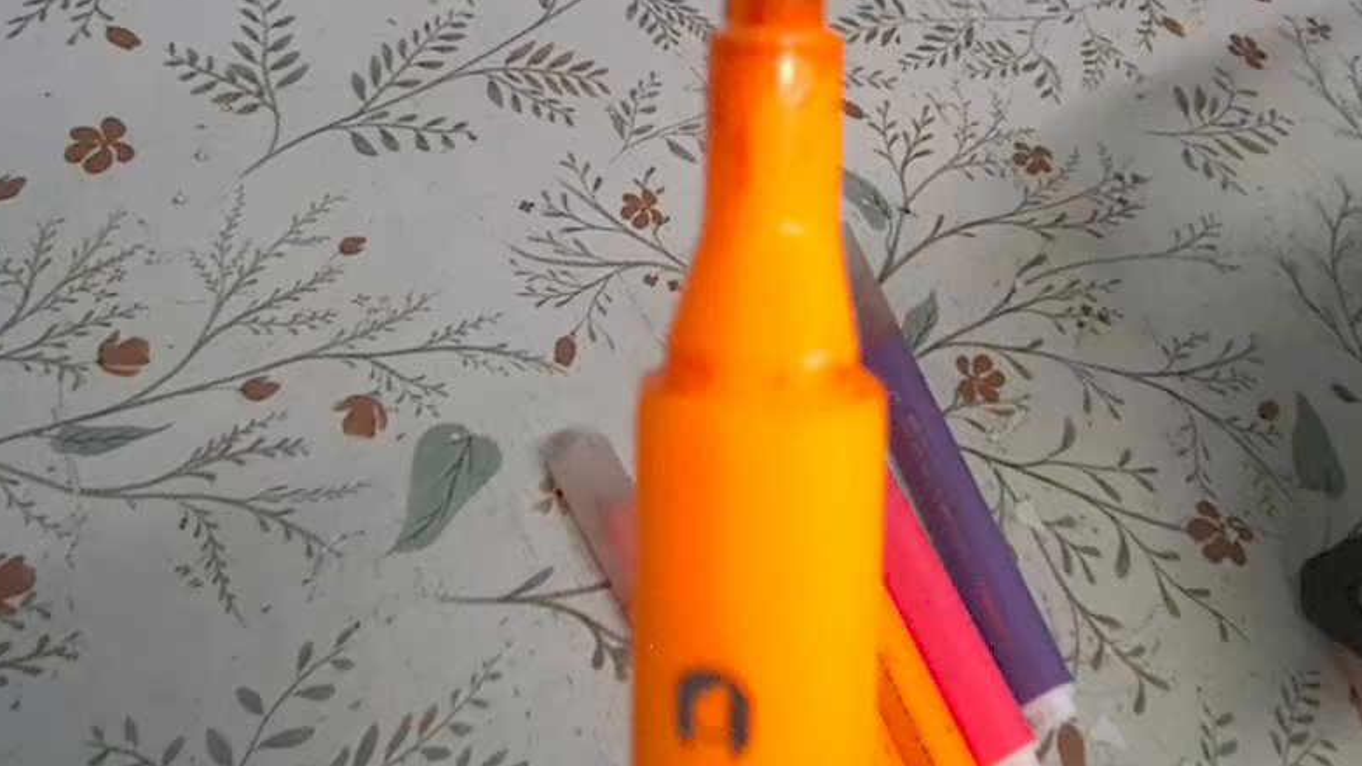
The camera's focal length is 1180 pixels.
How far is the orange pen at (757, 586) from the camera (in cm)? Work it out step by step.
True span ≈ 1.4 cm
Edges: (641, 584), (883, 589)
Apparent span = sqrt((883 - 641)^2 + (589 - 584)^2) = 242 px
Distance from the camera = focal length * true span / apparent span = 1180 * 1.4 / 242 = 6.8 cm
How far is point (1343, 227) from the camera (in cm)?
41.2
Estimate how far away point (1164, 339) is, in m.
0.360
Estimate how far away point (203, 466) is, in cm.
26.3
